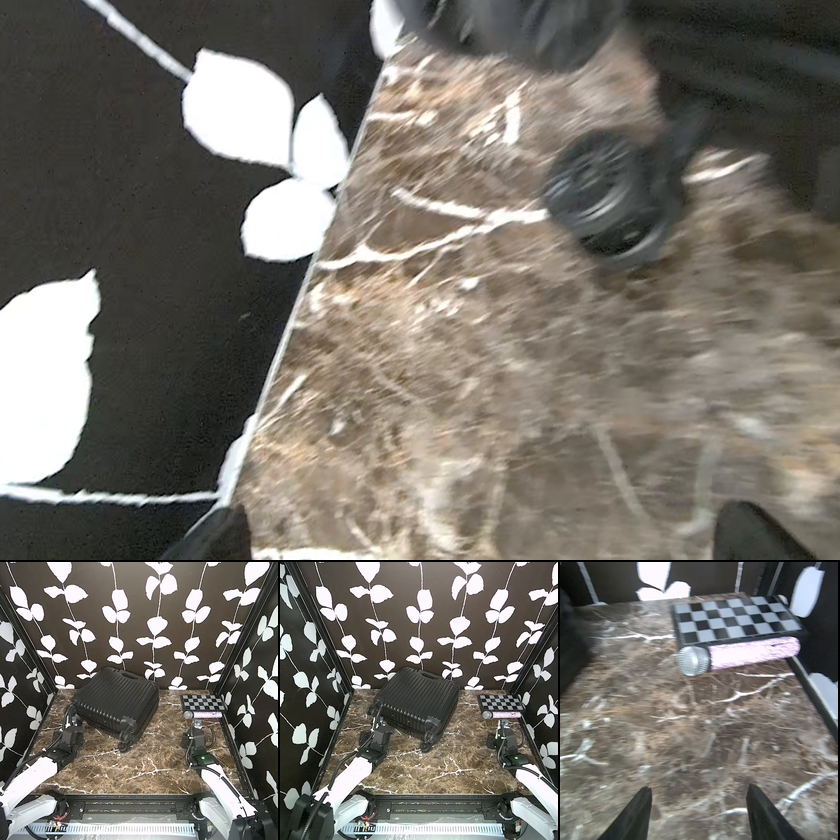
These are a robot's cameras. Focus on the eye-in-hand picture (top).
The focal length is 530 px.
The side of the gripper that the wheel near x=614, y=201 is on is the right.
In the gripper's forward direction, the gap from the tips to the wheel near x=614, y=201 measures 0.145 m.
